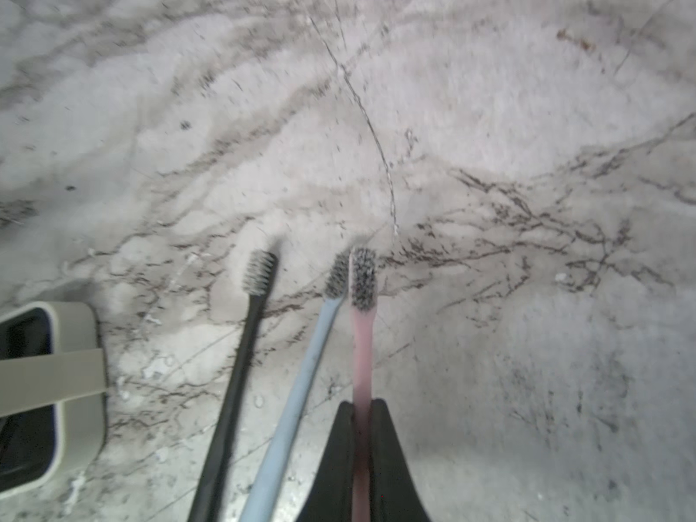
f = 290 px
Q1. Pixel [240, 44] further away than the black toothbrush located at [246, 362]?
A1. yes

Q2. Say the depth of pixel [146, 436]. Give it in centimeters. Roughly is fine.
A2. around 16 centimeters

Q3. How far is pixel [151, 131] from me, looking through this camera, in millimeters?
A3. around 195 millimeters

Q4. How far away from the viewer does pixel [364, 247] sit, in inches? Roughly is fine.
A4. around 6 inches

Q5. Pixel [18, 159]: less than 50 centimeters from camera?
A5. yes

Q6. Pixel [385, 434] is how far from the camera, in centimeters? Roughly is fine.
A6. around 8 centimeters

